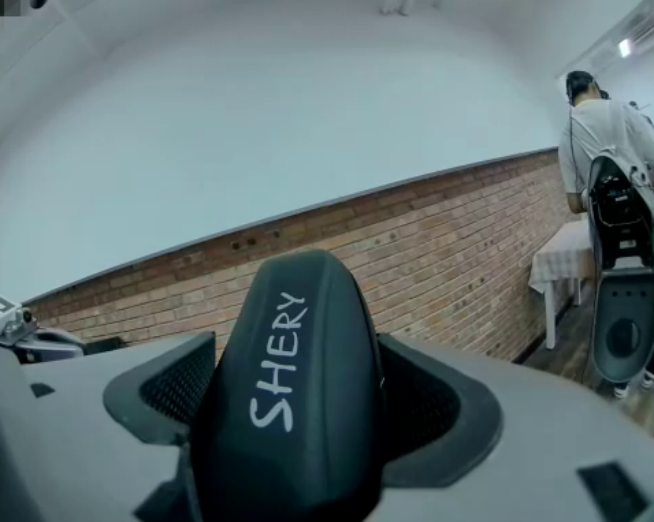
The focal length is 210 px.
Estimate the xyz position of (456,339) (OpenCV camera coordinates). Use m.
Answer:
(0.725, 0.444, 1.079)

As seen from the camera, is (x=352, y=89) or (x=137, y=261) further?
(x=352, y=89)

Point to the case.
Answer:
(292, 407)

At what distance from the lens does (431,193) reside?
106.9cm

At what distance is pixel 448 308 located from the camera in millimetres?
1070

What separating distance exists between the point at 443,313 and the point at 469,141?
37.94 inches

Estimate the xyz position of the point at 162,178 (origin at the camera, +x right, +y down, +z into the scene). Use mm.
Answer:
(-698, -345, 668)

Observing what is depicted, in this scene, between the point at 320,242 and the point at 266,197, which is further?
the point at 320,242

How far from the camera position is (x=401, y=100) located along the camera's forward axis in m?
0.904

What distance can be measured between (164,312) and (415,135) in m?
1.511

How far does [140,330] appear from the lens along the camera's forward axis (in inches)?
30.76

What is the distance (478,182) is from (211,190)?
150.7 cm

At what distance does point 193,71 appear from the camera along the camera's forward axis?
0.670 metres

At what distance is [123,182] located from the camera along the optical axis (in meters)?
0.622

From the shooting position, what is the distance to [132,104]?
0.596m

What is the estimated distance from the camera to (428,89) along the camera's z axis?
946mm

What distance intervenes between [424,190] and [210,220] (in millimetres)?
1077
